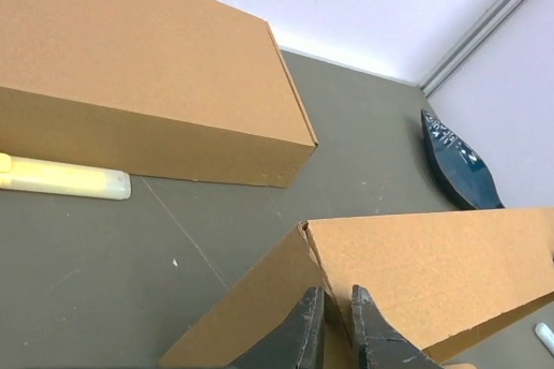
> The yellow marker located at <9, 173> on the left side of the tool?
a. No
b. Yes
b.
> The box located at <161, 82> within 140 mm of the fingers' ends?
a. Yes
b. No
b.
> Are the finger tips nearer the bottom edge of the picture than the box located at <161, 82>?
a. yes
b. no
a.
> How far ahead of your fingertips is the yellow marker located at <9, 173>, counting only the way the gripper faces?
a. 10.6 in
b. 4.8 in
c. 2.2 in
b.
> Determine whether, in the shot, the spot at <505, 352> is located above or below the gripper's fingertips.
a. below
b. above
a.
